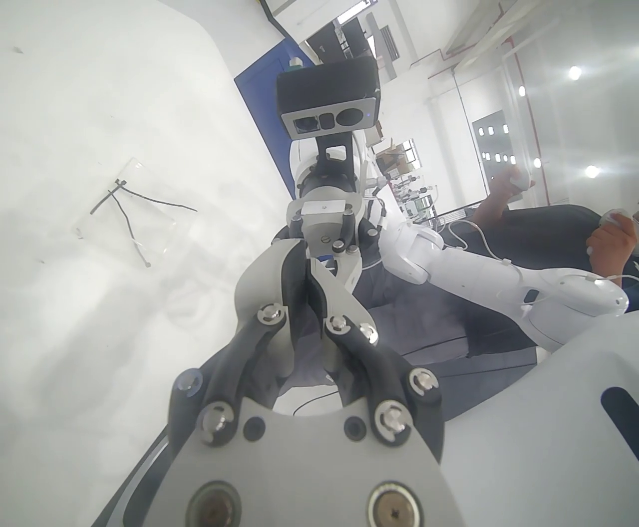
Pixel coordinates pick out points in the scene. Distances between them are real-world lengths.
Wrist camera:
dist the spot at pixel [150, 438] to the spot at pixel [490, 152]? Round it. Answer: 660 centimeters.
dist the spot at pixel [157, 47] to the spot at pixel [431, 133]? Round it. Answer: 614 centimeters.
dist the spot at pixel [258, 420] to the spot at pixel [231, 33]? Round it. Answer: 347 centimeters.
What distance is the spot at pixel [431, 133] from the camera at? Round it. Answer: 516 centimeters.
